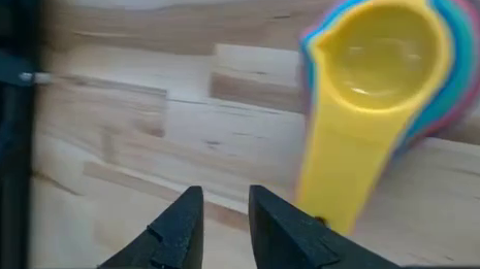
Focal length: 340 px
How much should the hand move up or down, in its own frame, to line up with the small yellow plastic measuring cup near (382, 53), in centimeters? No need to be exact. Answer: It's 4 cm up.
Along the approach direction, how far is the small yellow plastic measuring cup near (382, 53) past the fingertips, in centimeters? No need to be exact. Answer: Looks like 7 cm.
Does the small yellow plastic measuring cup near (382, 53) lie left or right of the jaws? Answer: Right, as far as I can tell.
